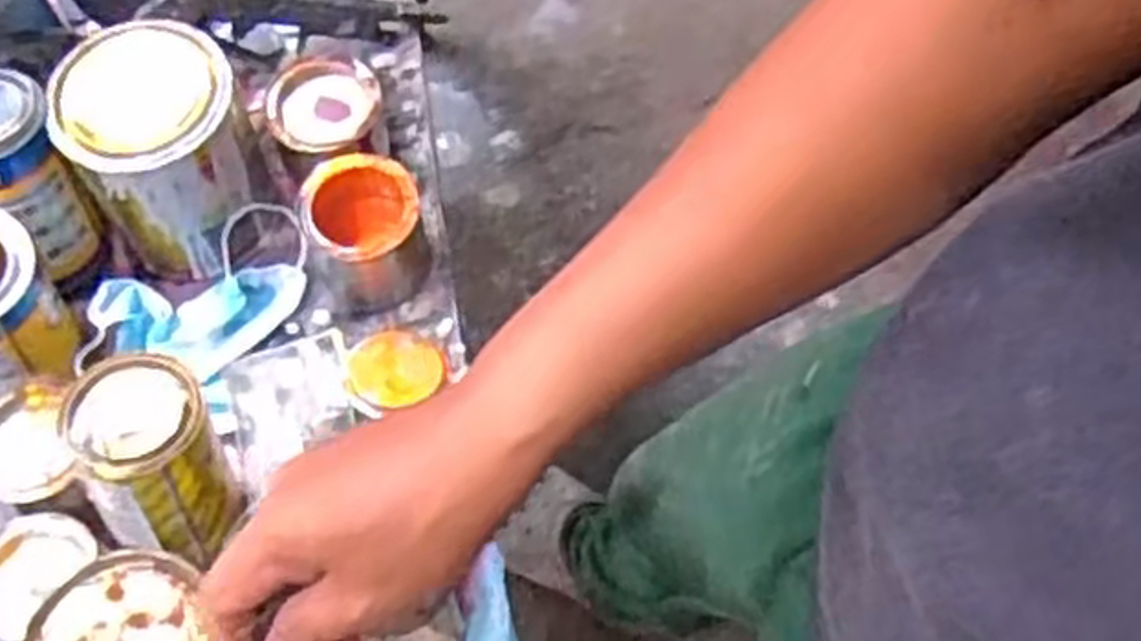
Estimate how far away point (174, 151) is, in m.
0.726
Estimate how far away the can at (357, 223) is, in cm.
78.8
